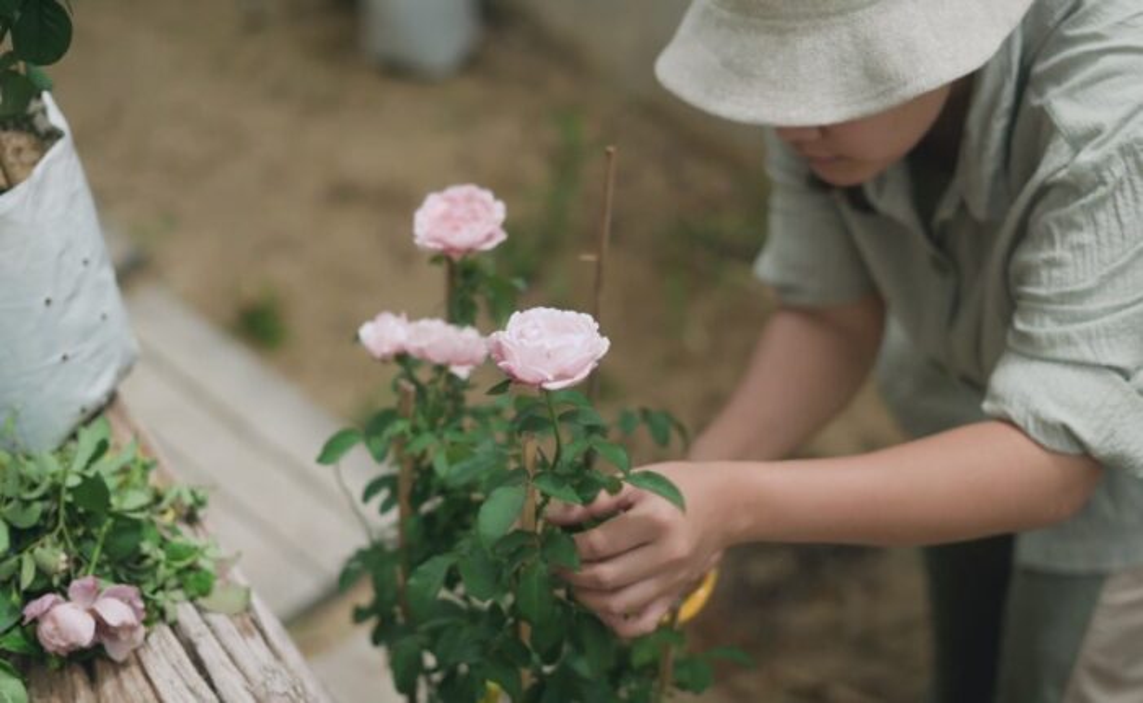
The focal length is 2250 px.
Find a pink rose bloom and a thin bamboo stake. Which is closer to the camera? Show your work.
Pink rose bloom: at (548, 348), depth ~ 132.8 cm
Thin bamboo stake: at (604, 250), depth ~ 158.8 cm
Compare the depths: 132.8 < 158.8
Closer to the camera: pink rose bloom
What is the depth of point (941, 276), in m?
1.79
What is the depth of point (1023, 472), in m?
1.53
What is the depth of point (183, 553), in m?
1.52
